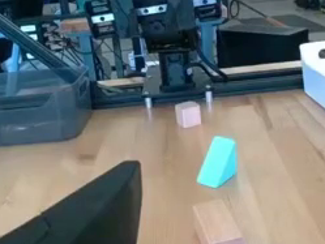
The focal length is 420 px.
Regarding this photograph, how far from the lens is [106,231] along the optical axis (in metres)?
0.079

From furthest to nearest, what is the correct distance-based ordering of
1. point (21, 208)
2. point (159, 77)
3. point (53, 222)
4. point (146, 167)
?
1. point (159, 77)
2. point (146, 167)
3. point (21, 208)
4. point (53, 222)

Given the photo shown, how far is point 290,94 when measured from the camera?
72.3 centimetres

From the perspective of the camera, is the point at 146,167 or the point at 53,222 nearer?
the point at 53,222

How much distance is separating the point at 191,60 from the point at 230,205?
387mm

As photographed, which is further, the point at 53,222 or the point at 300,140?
the point at 300,140

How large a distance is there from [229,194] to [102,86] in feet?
1.414

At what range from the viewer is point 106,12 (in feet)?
1.936

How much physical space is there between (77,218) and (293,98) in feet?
2.201

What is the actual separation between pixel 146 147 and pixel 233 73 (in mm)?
295

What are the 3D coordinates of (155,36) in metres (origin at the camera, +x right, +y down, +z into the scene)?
(-0.007, -0.118, 0.592)

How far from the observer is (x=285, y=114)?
2.113 ft

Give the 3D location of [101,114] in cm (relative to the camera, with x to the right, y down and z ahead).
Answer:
(-10.5, -1.4, 75.3)

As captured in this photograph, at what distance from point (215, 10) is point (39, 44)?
12.60 inches

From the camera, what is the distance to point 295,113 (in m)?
0.639

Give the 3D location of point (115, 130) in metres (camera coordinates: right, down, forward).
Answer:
(-0.071, 0.014, 0.666)

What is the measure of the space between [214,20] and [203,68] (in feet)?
0.602

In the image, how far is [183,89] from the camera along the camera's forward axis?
2.462ft

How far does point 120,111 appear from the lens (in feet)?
2.449

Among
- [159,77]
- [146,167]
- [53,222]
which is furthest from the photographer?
[159,77]

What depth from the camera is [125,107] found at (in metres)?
0.765

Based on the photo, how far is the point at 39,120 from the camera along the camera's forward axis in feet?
2.113
